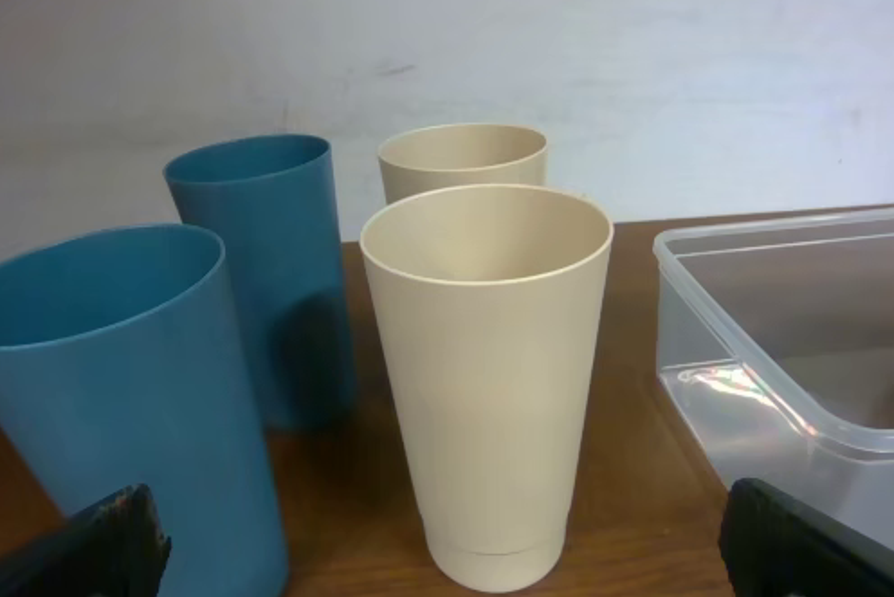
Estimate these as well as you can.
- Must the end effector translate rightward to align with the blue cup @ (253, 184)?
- no
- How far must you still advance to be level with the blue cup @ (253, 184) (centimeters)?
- 20.8 centimeters
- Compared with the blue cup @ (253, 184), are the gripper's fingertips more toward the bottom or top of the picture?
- bottom
